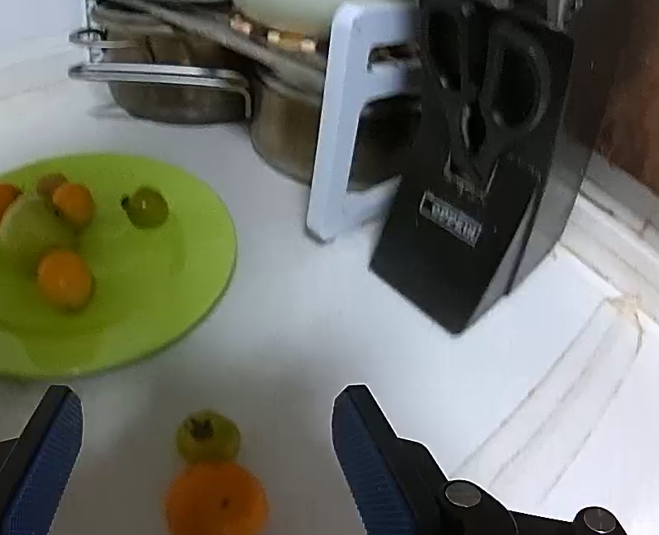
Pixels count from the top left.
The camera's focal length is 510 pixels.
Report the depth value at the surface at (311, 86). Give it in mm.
351

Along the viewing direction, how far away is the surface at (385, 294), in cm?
33.8

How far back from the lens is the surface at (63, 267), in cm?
25.8

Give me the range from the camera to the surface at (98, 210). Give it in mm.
344

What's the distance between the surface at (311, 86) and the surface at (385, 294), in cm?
15.7

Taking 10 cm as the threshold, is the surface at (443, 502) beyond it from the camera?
no

